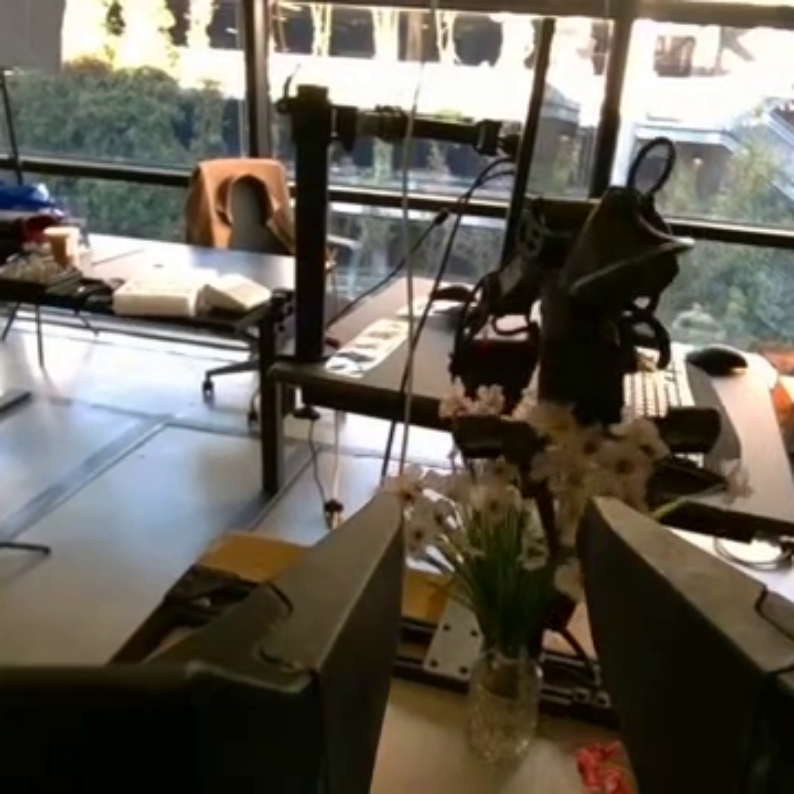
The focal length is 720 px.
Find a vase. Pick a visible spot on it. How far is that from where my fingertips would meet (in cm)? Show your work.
Where the fingertips would meet: pixel (498, 529), depth ≈ 11.0 cm
Vase: pixel (506, 676), depth ≈ 60.4 cm
Forward = object depth - fingertip depth = 60.4 - 11.0 = 49.4 cm
Right of the fingertips ≈ 5.2 cm
Down from the fingertips ≈ 21.1 cm
Distance = √(forward² + right² + down²) = √(49.4² + 5.2² + 21.1²) = 54.0 cm
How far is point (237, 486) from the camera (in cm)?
267.7
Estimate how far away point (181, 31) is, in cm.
335.1
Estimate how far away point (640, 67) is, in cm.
312.9
